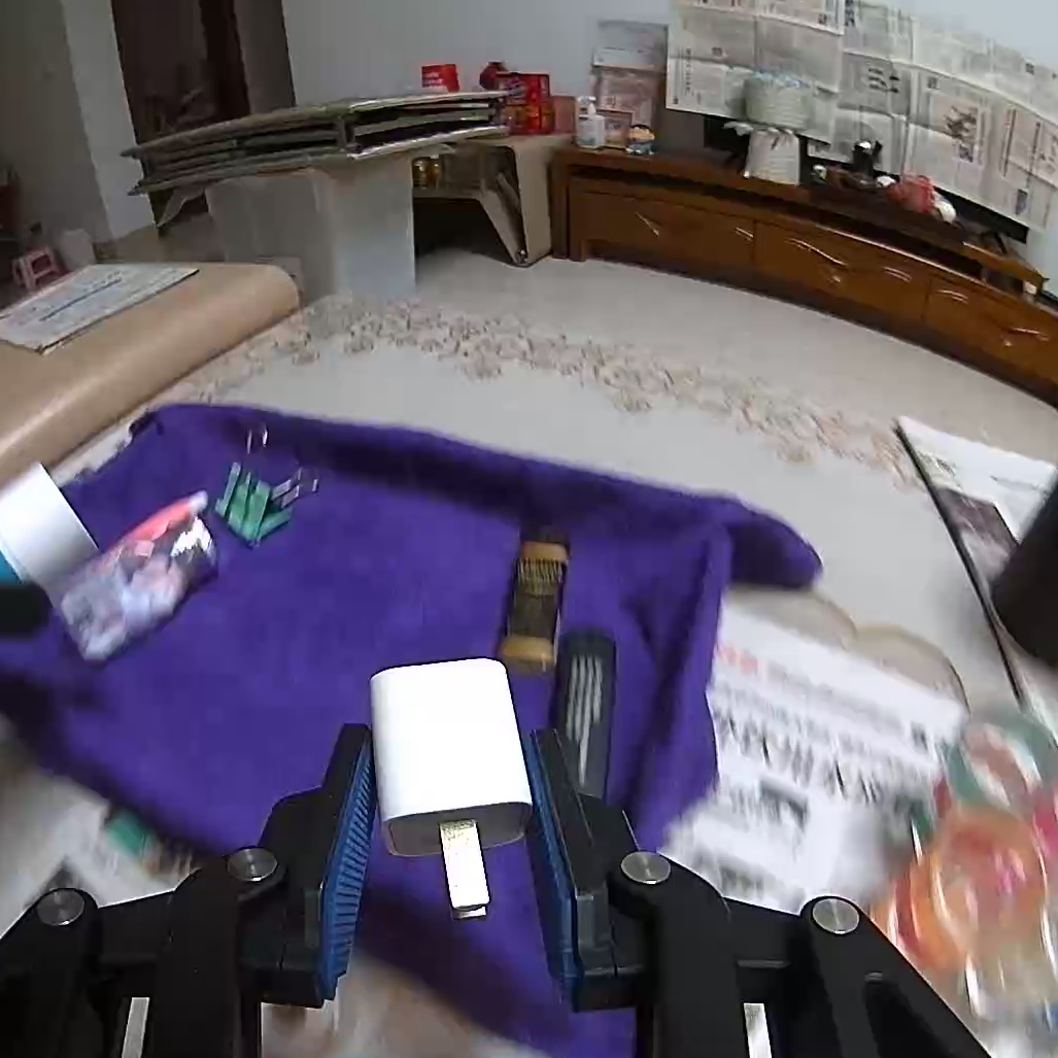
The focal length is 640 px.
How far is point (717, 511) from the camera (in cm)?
24.7
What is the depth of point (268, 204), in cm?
133.5
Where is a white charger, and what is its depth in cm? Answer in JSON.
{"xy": [449, 753], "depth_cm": 10.1}
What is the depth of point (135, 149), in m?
1.32
